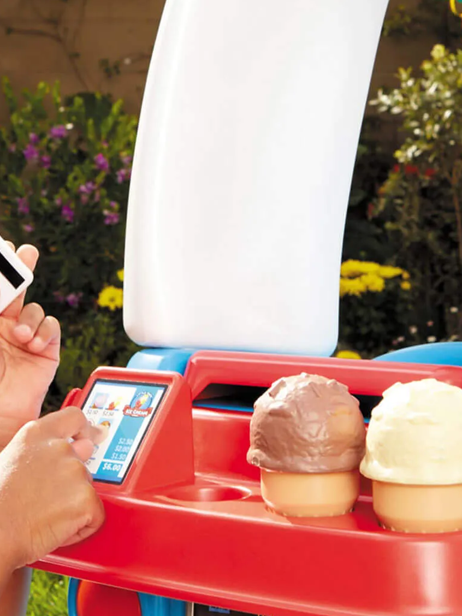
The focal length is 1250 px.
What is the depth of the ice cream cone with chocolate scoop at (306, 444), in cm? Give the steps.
Opposite edges: (303, 372), (303, 516)
Actual span ≈ 13.0 cm
Apparent span = 516 - 372 = 144 px
Distance from the camera = focal length · actual span / apparent span = 1250 · 13.0 / 144 = 112.8 cm
